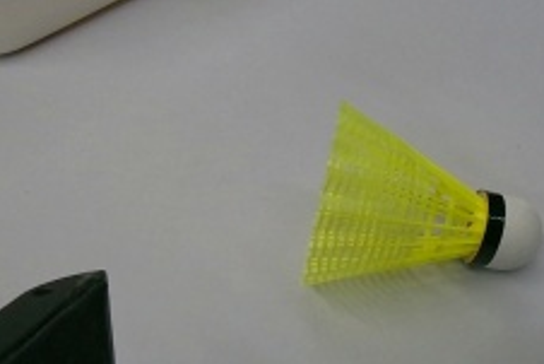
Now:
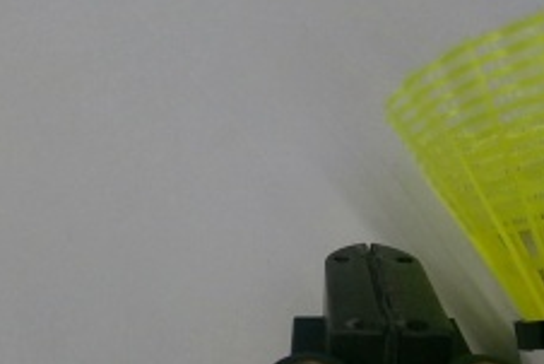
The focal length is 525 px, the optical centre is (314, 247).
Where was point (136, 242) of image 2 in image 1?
[266, 173]
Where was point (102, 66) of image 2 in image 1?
[211, 98]
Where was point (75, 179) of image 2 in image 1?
[214, 153]
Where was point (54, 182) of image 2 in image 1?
[199, 157]
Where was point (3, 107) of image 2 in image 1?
[149, 129]
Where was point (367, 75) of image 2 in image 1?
[384, 74]
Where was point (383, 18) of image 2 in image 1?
[384, 48]
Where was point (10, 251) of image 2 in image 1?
[181, 195]
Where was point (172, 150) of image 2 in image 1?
[274, 128]
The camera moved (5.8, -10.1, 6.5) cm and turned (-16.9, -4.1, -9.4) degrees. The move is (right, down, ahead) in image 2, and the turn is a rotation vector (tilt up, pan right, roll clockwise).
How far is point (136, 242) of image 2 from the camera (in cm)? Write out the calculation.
Match in image 1: (266, 173)
Lens distortion: small
Corrected for the turn = (266, 173) rotated by (16.9, 4.1, 9.4) degrees = (328, 0)
Disparity in y = 0 - 242 = -242 px
Pixels from centre = 0 - 247 = -247 px
Depth = (focal length × move down - pixels from centre × move ahead) / disparity = (525 × (-10.1) - (-247) × 6.5) / (-242) = (-5302.5 - (-1605.5)) / (-242) = -3697 / (-242) = 15.3 cm
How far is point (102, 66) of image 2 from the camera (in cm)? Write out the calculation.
Match in image 1: (211, 98)
Lens distortion: small
Corrected for the turn = (211, 98) rotated by (16.9, 4.1, 9.4) degrees = (280, -102)
Disparity in x = 280 - 102 = 178 px
Pixels from centre = 280 - 314 = -34 px
Depth = (focal length × move right - pixels from centre × move ahead) / disparity = (525 × 5.8 - (-34) × 6.5) / 178 = (3045 - (-221)) / 178 = 3266 / 178 = 18.3 cm
